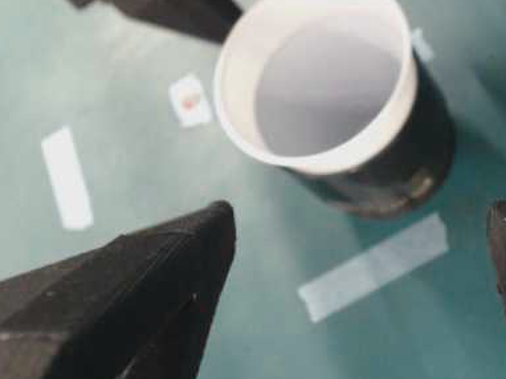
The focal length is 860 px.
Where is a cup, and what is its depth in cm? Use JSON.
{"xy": [323, 96], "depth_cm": 32.6}
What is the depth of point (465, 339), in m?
0.347
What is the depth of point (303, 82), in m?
0.332
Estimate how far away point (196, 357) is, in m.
0.137
